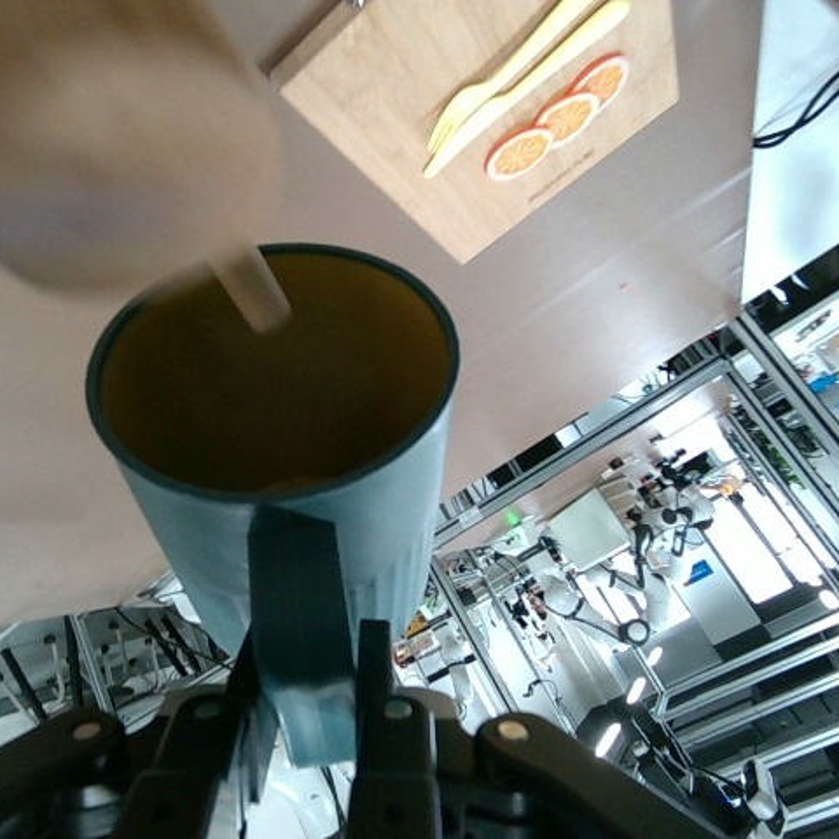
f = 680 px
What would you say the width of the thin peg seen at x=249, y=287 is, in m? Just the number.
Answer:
0.013
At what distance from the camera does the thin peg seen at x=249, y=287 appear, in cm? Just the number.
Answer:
17.3
